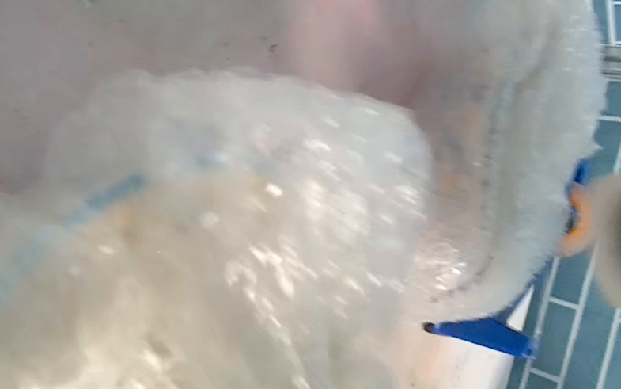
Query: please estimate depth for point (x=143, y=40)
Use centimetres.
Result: I'd estimate 14.6cm.
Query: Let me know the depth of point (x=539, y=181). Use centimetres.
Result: It's 24.9cm away.
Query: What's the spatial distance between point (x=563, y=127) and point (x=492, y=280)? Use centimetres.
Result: My estimate is 7.3cm.
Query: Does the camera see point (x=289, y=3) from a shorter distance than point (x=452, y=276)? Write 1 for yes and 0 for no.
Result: 1
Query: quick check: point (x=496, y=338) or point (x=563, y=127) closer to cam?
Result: Point (x=563, y=127) is nearer.
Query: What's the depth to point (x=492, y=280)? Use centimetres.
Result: Somewhere near 26.1cm.
